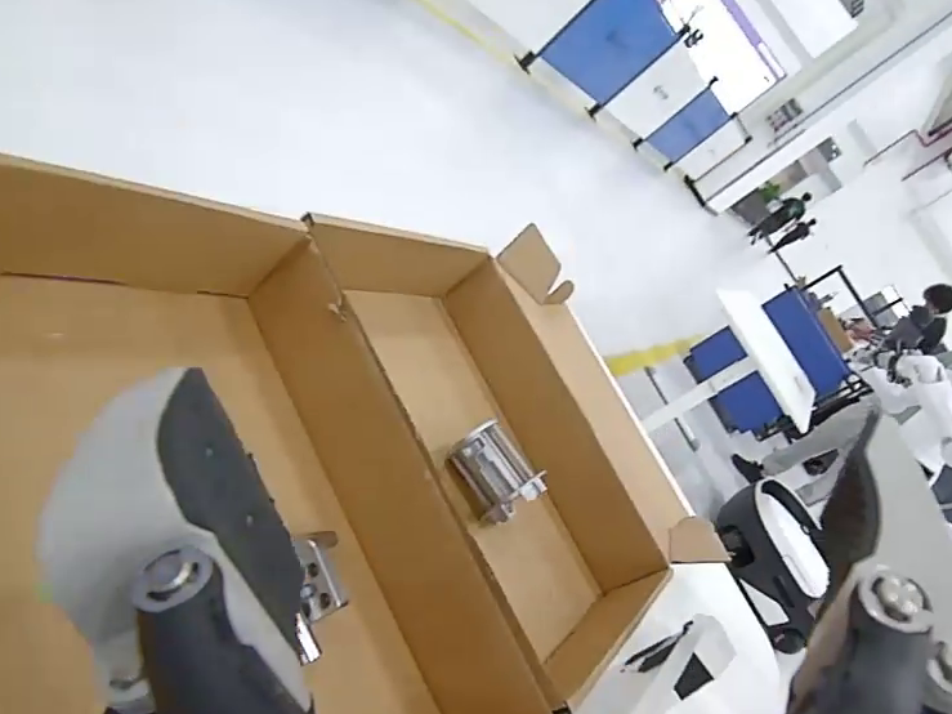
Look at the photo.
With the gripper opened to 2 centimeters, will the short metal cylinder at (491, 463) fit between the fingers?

No

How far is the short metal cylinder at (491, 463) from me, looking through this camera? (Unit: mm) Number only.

432

